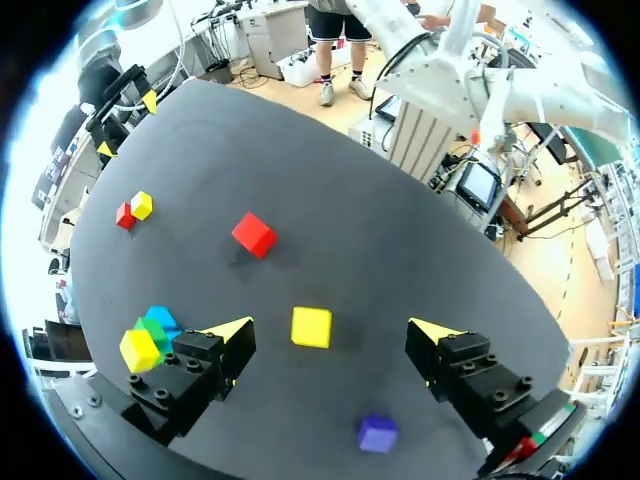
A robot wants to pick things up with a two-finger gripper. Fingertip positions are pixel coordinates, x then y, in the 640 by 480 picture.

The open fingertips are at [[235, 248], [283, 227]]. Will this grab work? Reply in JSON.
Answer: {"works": true}

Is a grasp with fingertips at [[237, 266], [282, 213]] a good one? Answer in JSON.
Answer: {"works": true}

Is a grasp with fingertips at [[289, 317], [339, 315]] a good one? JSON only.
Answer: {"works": true}

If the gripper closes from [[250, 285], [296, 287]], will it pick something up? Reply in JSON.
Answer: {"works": false, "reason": "misses"}

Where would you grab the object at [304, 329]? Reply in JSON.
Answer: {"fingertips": [[286, 323], [342, 327]]}

